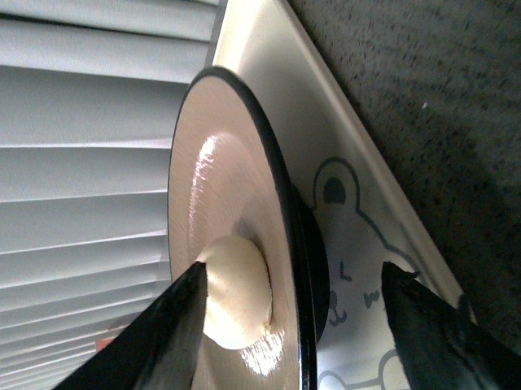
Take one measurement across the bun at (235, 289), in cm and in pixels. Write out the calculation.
Physical size: about 5.7 cm
Edges: (230, 235), (241, 349)
Size in pixels = sqrt((241 - 230)^2 + (349 - 235)^2) = 115 px
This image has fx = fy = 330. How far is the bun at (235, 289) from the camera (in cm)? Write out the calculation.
Distance from the camera = focal length * physical size / size in pixels = 330 * 5.7 / 115 = 16.4 cm
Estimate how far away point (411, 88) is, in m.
0.113
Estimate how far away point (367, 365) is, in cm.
13.3
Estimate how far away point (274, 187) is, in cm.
10.2
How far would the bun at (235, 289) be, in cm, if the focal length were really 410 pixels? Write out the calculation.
Distance from the camera = focal length * physical size / size in pixels = 410 * 5.7 / 115 = 20.3 cm
